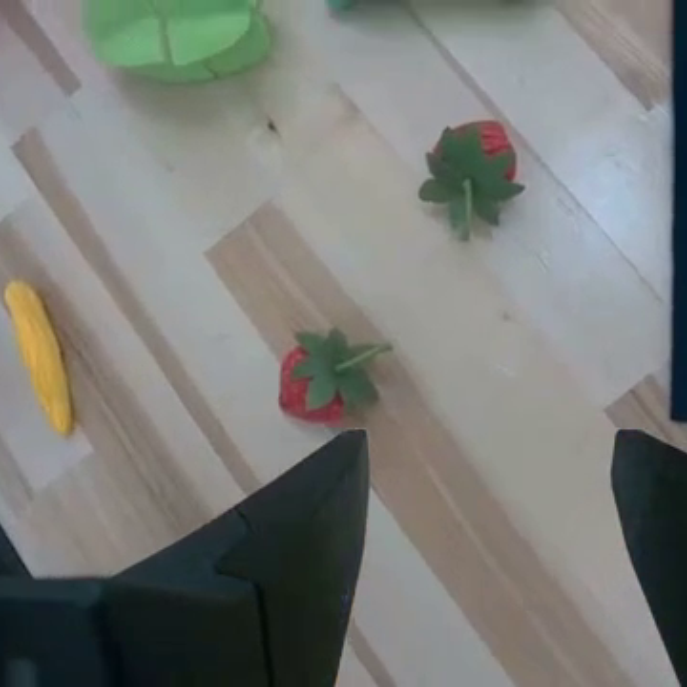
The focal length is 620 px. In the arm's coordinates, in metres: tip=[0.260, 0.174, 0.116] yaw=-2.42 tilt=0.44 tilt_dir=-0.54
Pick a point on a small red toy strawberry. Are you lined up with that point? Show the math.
Small red toy strawberry: pixel (327, 388)
Spot straight below the gripper: (510, 416)
Offset right in the picture ≈ -0.064 m
Offset up in the picture ≈ 0.011 m
Picture right, in the arm's axes = (cos(yaw), sin(yaw)) = (cos(-2.42), sin(-2.42)) = (-0.751, -0.661)
Picture up, in the arm's axes = (-sin(yaw), cos(yaw)) = (0.661, -0.751)
Move = offset right × picture right + offset up × picture up = -0.064 × (-0.751, -0.661) + 0.011 × (0.661, -0.751) = (0.055, 0.034) m
Goal = tip + move = (0.260, 0.174) + (0.055, 0.034) = (0.315, 0.208) m
Length of the move = √(0.055² + 0.034²) = 0.065 m
Lined up (within 0.02 m)? 0.065 ≥ 0.02, so no
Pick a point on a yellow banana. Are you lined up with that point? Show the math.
Yellow banana: pixel (35, 333)
Spot straight below the gripper: (510, 416)
Offset right in the picture ≈ -0.198 m
Offset up in the picture ≈ 0.033 m
Picture right, in the arm's axes = (cos(yaw), sin(yaw)) = (cos(-2.42), sin(-2.42)) = (-0.751, -0.661)
Picture up, in the arm's axes = (-sin(yaw), cos(yaw)) = (0.661, -0.751)
Move = offset right × picture right + offset up × picture up = -0.198 × (-0.751, -0.661) + 0.033 × (0.661, -0.751) = (0.171, 0.106) m
Goal = tip + move = (0.260, 0.174) + (0.171, 0.106) = (0.431, 0.280) m
Length of the move = √(0.171² + 0.106²) = 0.201 m
Lined up (within 0.02 m)? 0.201 ≥ 0.02, so no
